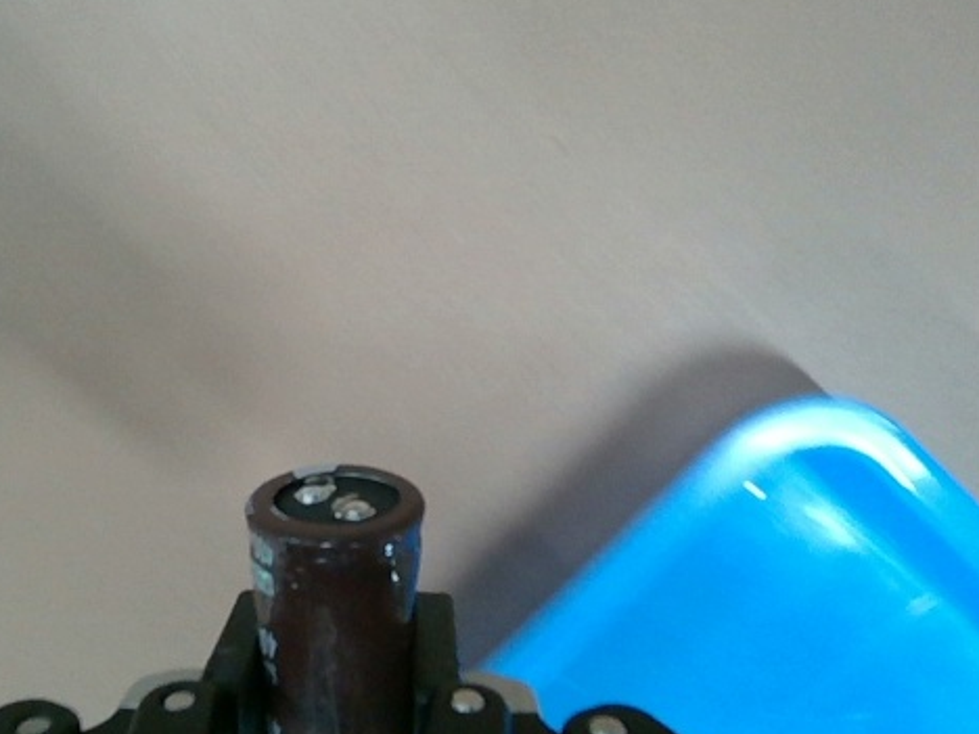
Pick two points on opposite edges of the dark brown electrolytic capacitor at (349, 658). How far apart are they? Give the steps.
Physical span ≈ 2.3 cm
Endpoints: (264, 658), (408, 658)
Apparent span = 408 − 264 = 144 px
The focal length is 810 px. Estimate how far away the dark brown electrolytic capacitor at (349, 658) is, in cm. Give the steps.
Distance from the camera = focal length × physical span / apparent span = 810 × 2.3 / 144 = 12.9 cm
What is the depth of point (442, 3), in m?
0.223
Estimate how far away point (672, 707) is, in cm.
28.1
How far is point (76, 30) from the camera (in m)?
0.221
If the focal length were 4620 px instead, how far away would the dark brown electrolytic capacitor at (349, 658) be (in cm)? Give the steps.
Distance from the camera = focal length × physical span / apparent span = 4620 × 2.3 / 144 = 73.8 cm
